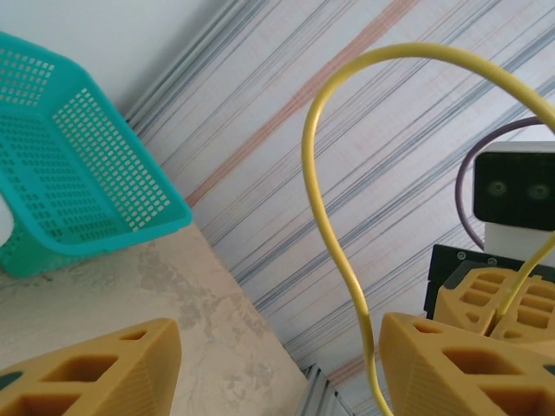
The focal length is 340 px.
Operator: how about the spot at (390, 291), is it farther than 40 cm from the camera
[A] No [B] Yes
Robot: [B] Yes
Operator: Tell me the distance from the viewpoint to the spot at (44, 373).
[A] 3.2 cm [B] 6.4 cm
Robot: [B] 6.4 cm
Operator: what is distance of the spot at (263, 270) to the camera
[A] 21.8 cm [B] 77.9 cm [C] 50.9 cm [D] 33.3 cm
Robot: [B] 77.9 cm
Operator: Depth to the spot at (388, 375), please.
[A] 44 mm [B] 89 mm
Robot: [B] 89 mm
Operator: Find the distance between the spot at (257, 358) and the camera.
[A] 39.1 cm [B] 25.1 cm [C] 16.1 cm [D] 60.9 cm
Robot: [D] 60.9 cm
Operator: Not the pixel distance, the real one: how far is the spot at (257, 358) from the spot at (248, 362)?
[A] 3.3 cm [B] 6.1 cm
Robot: [A] 3.3 cm
